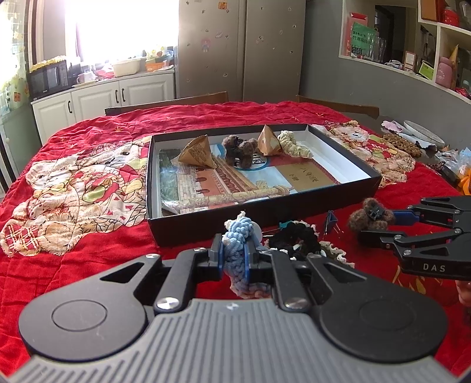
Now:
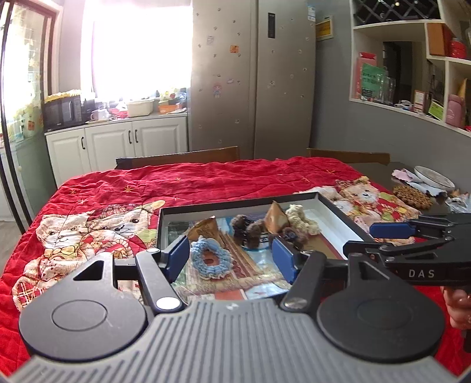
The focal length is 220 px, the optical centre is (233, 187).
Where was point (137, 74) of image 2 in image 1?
[123, 35]
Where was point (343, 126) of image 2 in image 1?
[333, 81]
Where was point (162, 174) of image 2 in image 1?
[152, 115]
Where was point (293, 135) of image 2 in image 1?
[281, 89]
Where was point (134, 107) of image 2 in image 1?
[121, 67]
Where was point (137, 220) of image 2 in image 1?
[127, 153]
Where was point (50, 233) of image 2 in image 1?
[40, 176]
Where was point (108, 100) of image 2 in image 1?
[94, 63]
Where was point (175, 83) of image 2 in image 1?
[161, 42]
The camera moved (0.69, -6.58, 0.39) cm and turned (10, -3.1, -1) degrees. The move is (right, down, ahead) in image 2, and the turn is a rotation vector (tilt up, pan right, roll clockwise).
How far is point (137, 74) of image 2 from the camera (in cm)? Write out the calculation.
Same point in image 1: (123, 35)
Lens distortion: too large to triangulate
Depth by eye: about 181.9 cm
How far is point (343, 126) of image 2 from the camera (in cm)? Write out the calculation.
Same point in image 1: (333, 81)
Lens distortion: too large to triangulate
Depth by eye: about 132.2 cm
